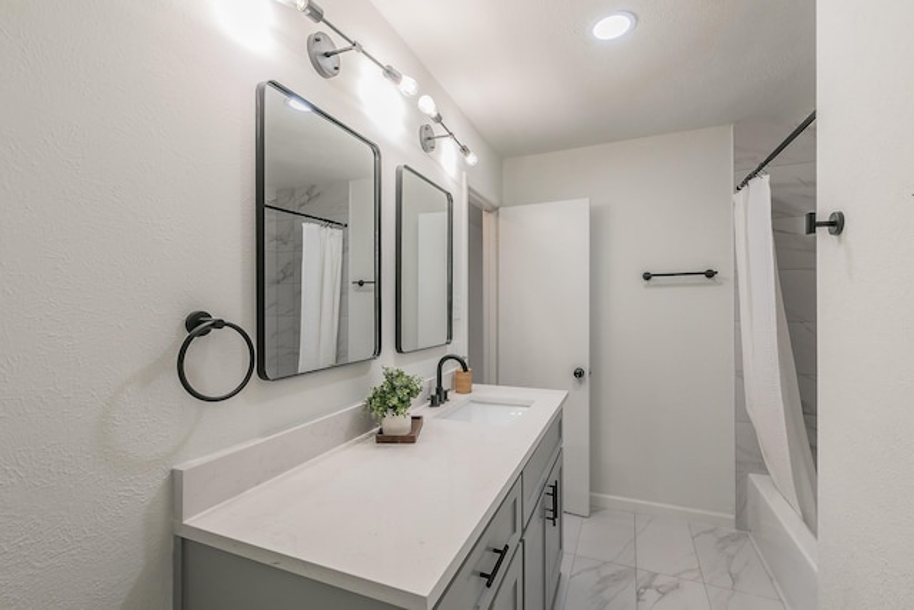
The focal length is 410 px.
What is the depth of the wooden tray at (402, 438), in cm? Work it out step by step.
Opposite edges: (378, 429), (421, 429)
Real size ≈ 13.3 cm
Size in the image = 421 - 378 = 43 px
Depth = focal length · real size / size in the image = 410 · 13.3 / 43 = 126.8 cm
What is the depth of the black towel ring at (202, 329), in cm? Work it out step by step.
Opposite edges: (208, 312), (208, 402)
Real size ≈ 18.7 cm
Size in the image = 402 - 312 = 90 px
Depth = focal length · real size / size in the image = 410 · 18.7 / 90 = 85.2 cm
